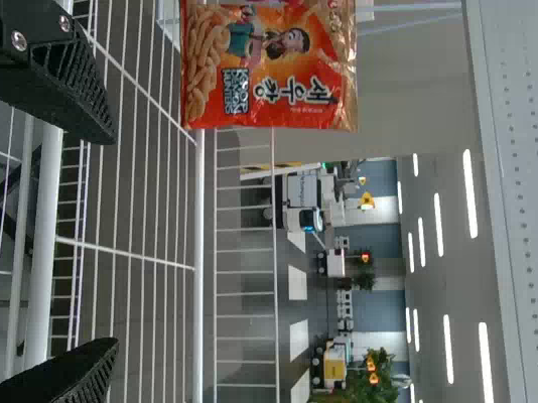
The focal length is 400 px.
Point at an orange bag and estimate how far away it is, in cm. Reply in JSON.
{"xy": [269, 65], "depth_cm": 45.9}
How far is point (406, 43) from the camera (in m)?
1.522
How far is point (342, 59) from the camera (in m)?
0.457
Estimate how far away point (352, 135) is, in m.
1.932
